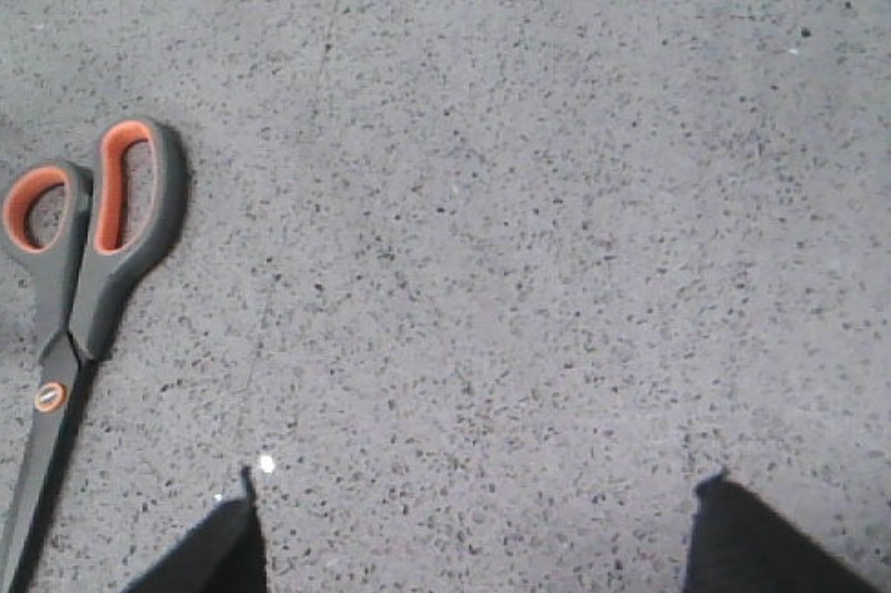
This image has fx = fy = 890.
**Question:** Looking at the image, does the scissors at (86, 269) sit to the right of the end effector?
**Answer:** Nope.

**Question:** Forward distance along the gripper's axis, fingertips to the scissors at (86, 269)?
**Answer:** 21.4 cm.

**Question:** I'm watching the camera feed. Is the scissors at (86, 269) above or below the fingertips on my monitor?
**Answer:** Above.

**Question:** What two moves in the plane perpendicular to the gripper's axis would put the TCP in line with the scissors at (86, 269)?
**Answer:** Left by 14.1 cm, down by 2.9 cm.

